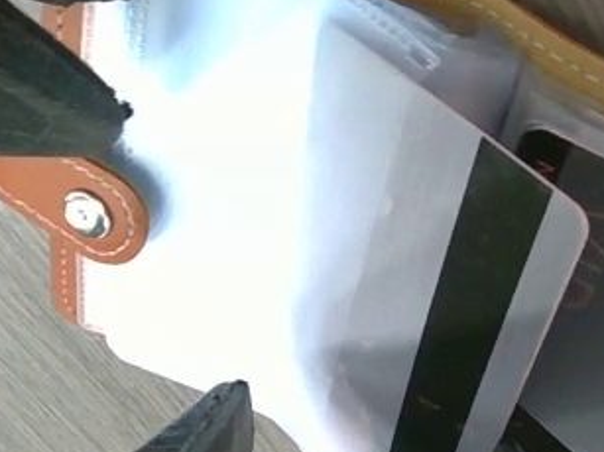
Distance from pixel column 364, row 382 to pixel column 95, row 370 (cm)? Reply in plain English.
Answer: The distance of pixel column 95, row 370 from pixel column 364, row 382 is about 9.7 cm.
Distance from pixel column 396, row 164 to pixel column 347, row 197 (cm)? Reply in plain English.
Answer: The distance of pixel column 347, row 197 from pixel column 396, row 164 is about 1.3 cm.
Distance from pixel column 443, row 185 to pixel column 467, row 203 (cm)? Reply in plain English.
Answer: The distance of pixel column 467, row 203 from pixel column 443, row 185 is about 0.5 cm.
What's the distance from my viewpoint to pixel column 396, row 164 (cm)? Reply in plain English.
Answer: Along the camera's viewing axis, pixel column 396, row 164 is 12.3 cm out.
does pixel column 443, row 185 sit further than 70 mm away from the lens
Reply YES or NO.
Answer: YES.
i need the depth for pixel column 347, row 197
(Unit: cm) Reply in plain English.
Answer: The depth of pixel column 347, row 197 is 13.2 cm.
